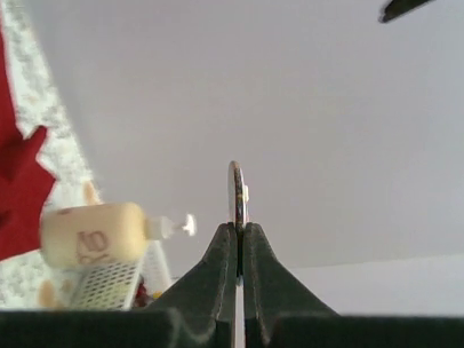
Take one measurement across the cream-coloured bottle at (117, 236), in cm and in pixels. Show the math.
Physical size ~ 7.2 cm
Edge pixels: (115, 204), (120, 261)
Size in pixels = sqrt((120 - 115)**2 + (261 - 204)**2) = 57 px
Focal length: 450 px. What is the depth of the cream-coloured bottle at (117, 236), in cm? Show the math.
Depth = focal length * physical size / size in pixels = 450 * 7.2 / 57 = 56.8 cm
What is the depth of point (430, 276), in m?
0.879
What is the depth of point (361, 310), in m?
0.841
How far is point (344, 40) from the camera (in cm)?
65.4
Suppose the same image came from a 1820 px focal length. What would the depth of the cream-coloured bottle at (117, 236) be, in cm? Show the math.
Depth = focal length * physical size / size in pixels = 1820 * 7.2 / 57 = 229.9 cm
